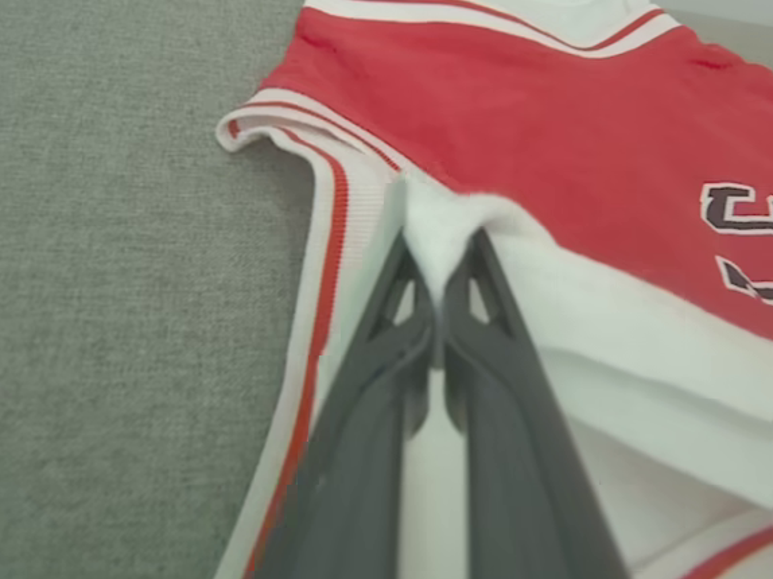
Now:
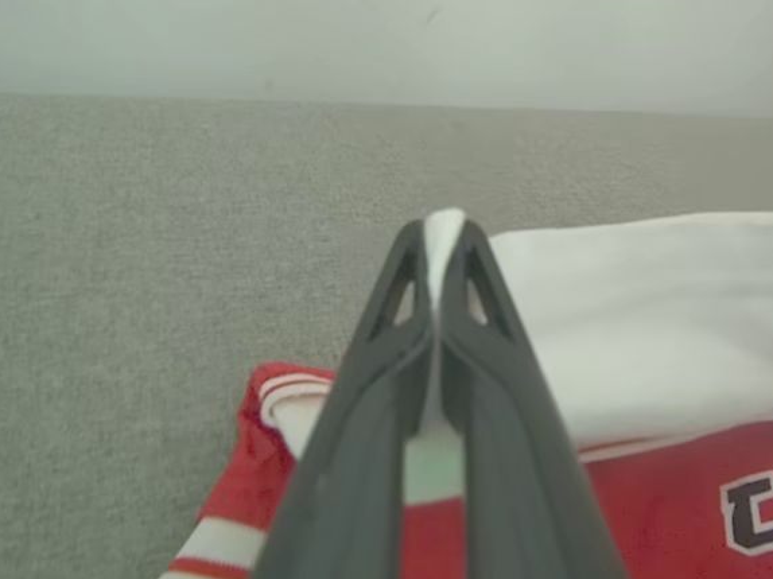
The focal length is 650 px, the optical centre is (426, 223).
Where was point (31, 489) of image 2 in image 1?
[201, 322]
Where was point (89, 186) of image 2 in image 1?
[248, 20]
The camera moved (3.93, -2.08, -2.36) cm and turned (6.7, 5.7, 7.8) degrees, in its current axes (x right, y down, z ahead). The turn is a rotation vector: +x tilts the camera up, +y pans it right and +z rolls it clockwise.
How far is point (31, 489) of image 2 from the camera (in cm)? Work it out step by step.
In image 1: (201, 322)
Lens distortion: too large to triangulate
Depth ≈ 16.0 cm
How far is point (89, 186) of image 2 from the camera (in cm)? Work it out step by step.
In image 1: (248, 20)
Lens distortion: small
Without the rotation = (248, 20) rotated by (-6.7, -5.7, -7.8) degrees = (161, 125)
Shift in x = 161 - 89 = 72 px
Pixels from centre = 161 - 426 = -265 px
Depth = (focal length * move right - pixels from centre * move ahead) / shift = (650 * 3.93 - (-265) * (-2.36)) / 72 = (2554.5 - 625.4) / 72 = 1929.1 / 72 = 26.8 cm
